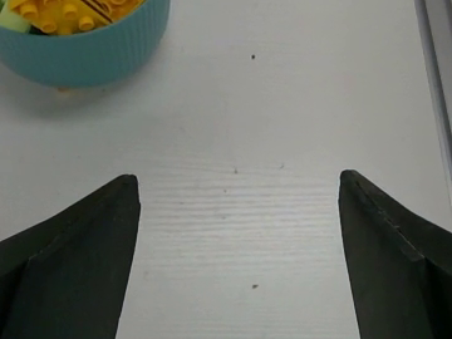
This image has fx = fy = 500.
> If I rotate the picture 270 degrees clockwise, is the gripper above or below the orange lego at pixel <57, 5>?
above
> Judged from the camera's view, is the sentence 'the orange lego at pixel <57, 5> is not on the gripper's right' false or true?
true
